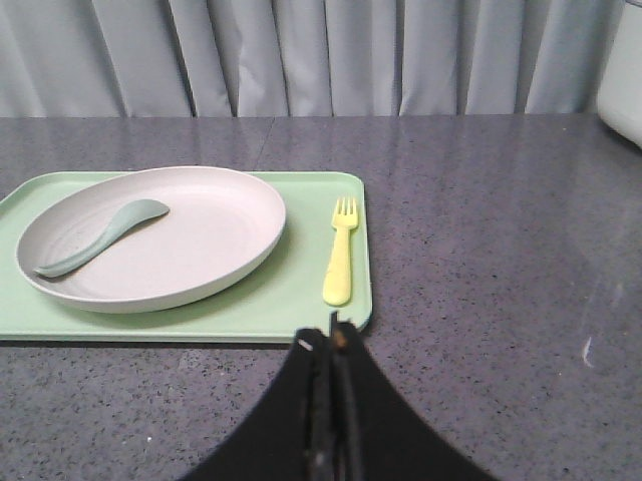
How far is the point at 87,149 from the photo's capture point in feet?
2.23

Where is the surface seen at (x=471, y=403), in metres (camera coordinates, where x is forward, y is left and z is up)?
(0.304, -0.094, -0.107)

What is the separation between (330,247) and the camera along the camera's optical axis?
45.3cm

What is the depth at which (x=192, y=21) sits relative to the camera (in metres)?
0.72

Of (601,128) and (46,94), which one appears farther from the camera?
(46,94)

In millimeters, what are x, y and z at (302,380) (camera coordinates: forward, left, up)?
(87, 3, -27)

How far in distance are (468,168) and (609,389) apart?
333mm

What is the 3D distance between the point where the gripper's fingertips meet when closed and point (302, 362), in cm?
2.5

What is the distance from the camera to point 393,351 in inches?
13.49

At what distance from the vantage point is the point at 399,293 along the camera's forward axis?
1.299 feet

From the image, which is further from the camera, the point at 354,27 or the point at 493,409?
the point at 354,27

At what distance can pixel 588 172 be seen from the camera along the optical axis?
1.884ft

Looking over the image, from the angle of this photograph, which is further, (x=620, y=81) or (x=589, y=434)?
(x=620, y=81)

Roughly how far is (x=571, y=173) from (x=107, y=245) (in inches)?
19.82

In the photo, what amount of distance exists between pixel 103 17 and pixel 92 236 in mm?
406

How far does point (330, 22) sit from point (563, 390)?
578 millimetres

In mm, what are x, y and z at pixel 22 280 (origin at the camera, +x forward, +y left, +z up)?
(421, 249, -43)

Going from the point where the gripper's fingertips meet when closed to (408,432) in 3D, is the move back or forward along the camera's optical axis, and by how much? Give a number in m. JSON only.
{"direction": "back", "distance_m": 0.045}

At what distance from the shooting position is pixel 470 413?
0.979 ft

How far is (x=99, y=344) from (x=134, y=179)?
0.21 metres

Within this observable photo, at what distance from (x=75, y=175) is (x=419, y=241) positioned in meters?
0.40

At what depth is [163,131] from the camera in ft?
2.42

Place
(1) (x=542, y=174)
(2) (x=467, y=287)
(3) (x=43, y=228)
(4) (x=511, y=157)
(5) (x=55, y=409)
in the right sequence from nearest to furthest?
1. (5) (x=55, y=409)
2. (2) (x=467, y=287)
3. (3) (x=43, y=228)
4. (1) (x=542, y=174)
5. (4) (x=511, y=157)

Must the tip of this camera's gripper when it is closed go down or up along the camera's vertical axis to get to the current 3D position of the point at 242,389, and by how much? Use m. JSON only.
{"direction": "down", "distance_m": 0.071}

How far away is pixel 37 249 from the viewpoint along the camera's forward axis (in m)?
0.43

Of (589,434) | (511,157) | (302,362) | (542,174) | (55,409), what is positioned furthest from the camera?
(511,157)

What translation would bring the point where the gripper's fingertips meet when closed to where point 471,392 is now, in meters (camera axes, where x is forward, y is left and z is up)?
(0.195, -0.094, -0.070)
